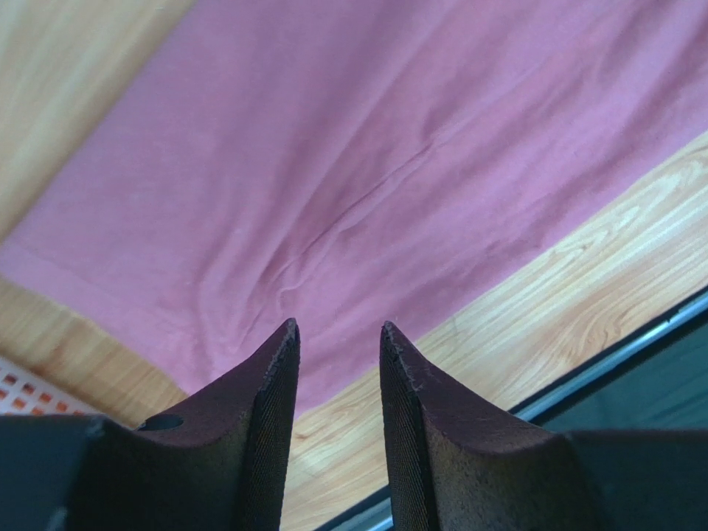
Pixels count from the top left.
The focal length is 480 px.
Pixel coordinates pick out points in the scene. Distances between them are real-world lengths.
> Point column 90, row 298 from point column 565, row 235, distance? Roughly is fine. Write numbers in words.
twenty-seven centimetres
> Is point column 565, row 235 further back in the scene than point column 410, row 137?
yes
> What's the camera depth reading for point column 146, row 269? Roughly is fine. Write numbers in words.
twenty-six centimetres
> Find the distance between point column 639, row 130 and the camera. Roughly is fine. Write numbers in words.
twenty-five centimetres
> If you stretched a string from point column 564, row 216 straight to point column 146, row 269, how long would it be? Roughly is fine. Write numbers in words.
twenty-three centimetres
> Depth estimate for point column 564, row 216, please. Roughly is fine. Write numbers in words.
twenty-seven centimetres
